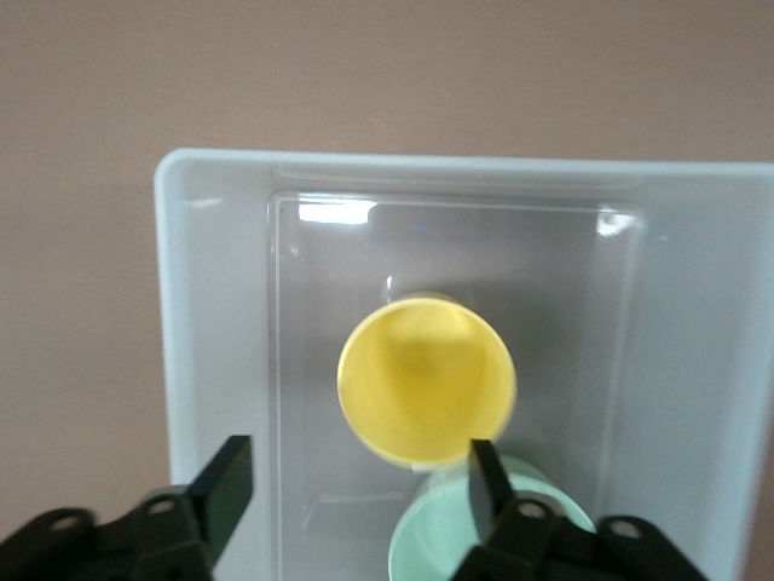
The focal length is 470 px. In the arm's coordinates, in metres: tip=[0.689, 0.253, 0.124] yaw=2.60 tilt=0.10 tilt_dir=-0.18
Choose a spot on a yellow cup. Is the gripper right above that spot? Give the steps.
Yellow cup: at (426, 369)
Going straight down, the gripper lands at: (387, 389)
Offset right in the picture ≈ 0.021 m
Offset up in the picture ≈ 0.001 m
Picture right, in the arm's axes = (cos(yaw), sin(yaw)) = (cos(2.60), sin(2.60)) = (-0.857, 0.516)
Picture up, in the arm's axes = (-sin(yaw), cos(yaw)) = (-0.516, -0.857)
Move = offset right · picture right + offset up · picture up = 0.021 · (-0.857, 0.516) + 0.001 · (-0.516, -0.857) = (-0.019, 0.010) m
New position = tip + move = (0.689, 0.253) + (-0.019, 0.010) = (0.670, 0.263) m
Length of the move = √((-0.019)² + 0.010²) = 0.021 m
Lined up (within 0.02 m)? 0.021 ≥ 0.02, so no
